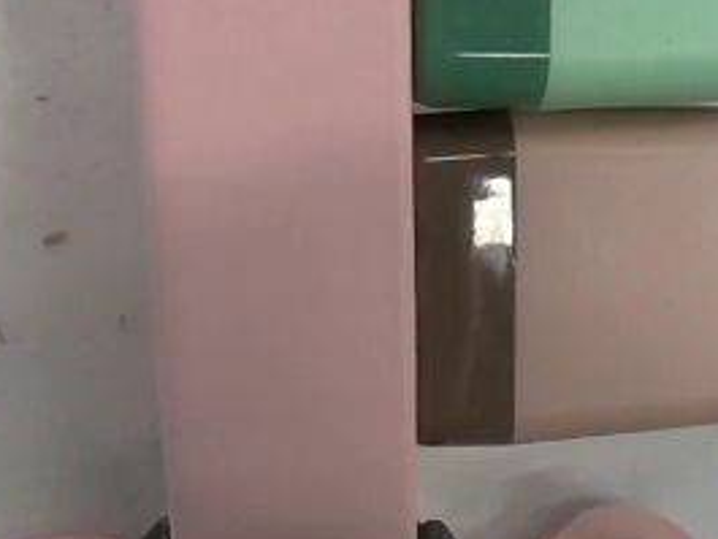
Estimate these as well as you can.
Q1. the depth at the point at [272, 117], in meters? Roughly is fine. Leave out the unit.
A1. 0.11

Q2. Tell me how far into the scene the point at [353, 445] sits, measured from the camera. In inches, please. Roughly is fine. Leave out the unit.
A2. 4

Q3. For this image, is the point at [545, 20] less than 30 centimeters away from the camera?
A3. yes

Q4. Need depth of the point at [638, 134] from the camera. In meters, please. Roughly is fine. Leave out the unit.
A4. 0.12

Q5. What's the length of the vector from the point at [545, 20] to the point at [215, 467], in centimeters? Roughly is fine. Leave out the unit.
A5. 6

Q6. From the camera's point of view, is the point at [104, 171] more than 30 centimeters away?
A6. no

